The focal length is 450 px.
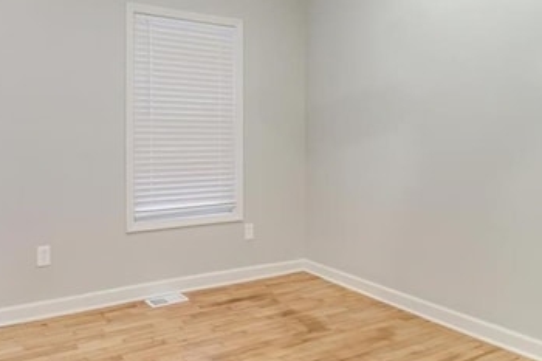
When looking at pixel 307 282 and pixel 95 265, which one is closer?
pixel 95 265

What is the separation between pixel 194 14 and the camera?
3370 millimetres

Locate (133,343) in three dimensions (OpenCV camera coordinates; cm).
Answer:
(-80, 94, 259)

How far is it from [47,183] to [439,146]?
258 centimetres

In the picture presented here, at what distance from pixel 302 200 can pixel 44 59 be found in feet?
8.12

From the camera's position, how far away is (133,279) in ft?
10.6

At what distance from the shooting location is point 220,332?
283cm

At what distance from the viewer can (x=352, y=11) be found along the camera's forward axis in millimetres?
3664

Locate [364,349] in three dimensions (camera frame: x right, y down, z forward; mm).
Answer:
(497, 940, 2787)

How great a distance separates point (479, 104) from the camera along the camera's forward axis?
299 cm

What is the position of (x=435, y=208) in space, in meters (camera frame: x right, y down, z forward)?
(1.05, 0.17, 3.26)

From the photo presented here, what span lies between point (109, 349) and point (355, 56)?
2.74 m

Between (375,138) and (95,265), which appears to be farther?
(375,138)

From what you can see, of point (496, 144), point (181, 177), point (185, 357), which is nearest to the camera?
point (185, 357)

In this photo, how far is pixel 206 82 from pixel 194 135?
0.44 m

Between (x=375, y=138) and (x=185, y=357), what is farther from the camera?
(x=375, y=138)

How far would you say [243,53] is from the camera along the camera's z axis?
3.69m

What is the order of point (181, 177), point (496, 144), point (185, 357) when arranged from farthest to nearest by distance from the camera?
point (181, 177) > point (496, 144) > point (185, 357)

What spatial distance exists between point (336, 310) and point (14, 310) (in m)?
2.14

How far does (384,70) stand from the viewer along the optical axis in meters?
3.48

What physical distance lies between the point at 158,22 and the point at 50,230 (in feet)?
5.53

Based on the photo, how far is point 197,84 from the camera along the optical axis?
3470 millimetres

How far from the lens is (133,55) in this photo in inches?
122
